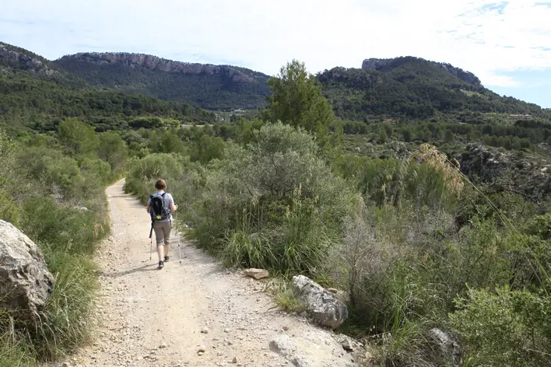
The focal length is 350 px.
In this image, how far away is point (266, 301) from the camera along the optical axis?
17.0ft

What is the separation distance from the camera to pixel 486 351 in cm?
277

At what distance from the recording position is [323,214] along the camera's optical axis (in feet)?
24.3

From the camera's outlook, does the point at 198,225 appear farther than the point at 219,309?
Yes

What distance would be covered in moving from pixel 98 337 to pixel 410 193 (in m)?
8.74

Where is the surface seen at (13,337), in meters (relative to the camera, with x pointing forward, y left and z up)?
(3.62, 2.60, -1.54)

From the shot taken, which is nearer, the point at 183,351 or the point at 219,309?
the point at 183,351

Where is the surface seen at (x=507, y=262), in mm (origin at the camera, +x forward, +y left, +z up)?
(3938, -2642, -901)

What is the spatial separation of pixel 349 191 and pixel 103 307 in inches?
227

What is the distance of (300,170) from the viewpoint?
8.34m

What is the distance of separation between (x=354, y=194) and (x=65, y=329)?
21.0 ft

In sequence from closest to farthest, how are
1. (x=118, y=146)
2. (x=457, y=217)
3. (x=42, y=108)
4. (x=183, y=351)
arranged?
(x=183, y=351)
(x=457, y=217)
(x=118, y=146)
(x=42, y=108)

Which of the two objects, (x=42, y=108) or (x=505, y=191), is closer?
(x=505, y=191)

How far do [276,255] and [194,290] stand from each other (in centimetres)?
159

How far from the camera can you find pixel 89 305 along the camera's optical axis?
4497mm

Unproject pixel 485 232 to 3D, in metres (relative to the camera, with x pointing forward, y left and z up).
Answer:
(4.16, -2.52, -0.59)

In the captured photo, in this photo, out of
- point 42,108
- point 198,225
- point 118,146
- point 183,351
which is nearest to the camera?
point 183,351

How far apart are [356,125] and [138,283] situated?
202 ft

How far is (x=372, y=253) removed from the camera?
4855 millimetres

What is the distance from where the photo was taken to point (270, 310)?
486 cm

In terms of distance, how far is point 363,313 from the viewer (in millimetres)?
4687

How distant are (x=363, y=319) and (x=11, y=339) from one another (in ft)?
12.9

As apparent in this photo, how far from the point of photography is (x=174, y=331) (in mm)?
4376
